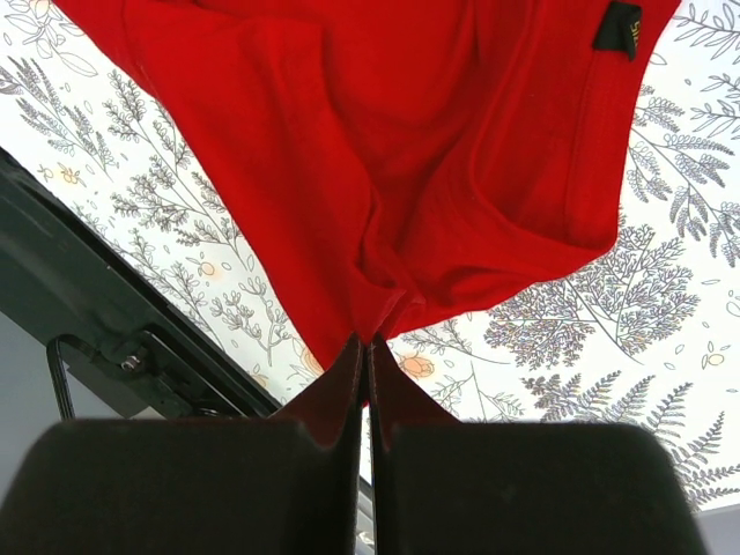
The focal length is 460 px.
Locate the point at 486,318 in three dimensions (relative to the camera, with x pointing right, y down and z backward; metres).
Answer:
(0.065, 0.020, -0.256)

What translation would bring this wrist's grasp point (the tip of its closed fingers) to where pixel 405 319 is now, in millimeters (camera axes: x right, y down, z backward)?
(21, 2, -109)

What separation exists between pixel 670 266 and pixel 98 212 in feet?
1.047

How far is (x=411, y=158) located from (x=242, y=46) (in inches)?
3.54

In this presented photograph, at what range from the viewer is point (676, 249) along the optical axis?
0.700 ft

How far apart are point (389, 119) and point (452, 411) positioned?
19.0 cm

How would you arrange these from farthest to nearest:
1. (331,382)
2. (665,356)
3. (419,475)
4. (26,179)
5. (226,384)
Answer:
(226,384) → (26,179) → (665,356) → (331,382) → (419,475)

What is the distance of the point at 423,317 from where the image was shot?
0.255 metres

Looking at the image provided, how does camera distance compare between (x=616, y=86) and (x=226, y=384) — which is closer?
(x=616, y=86)

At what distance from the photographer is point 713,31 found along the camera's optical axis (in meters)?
0.169

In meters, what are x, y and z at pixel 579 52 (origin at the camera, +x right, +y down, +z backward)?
(0.083, -0.091, -0.178)

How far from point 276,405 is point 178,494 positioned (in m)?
0.319

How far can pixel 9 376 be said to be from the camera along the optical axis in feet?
1.286

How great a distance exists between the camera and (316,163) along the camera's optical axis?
0.700ft

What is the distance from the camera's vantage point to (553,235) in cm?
21.5

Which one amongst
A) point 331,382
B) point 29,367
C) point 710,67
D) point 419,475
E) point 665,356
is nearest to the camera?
point 419,475

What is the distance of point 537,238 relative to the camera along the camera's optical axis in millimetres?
210

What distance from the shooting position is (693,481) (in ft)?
0.941

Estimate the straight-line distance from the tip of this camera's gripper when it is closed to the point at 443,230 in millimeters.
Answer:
88

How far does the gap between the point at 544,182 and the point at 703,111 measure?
0.066 m

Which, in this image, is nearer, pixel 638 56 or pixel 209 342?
pixel 638 56

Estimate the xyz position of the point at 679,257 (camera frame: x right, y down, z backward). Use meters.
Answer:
(0.148, -0.012, -0.215)

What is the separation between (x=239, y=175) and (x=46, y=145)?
0.421 feet

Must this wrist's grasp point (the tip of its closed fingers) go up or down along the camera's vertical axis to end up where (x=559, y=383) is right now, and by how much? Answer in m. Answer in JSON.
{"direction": "down", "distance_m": 0.041}

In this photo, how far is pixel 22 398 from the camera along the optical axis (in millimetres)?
405

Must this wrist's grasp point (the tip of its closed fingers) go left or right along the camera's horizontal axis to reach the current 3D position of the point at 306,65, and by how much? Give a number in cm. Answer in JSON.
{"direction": "left", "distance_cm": 2.6}

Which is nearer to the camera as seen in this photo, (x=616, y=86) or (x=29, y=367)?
(x=616, y=86)
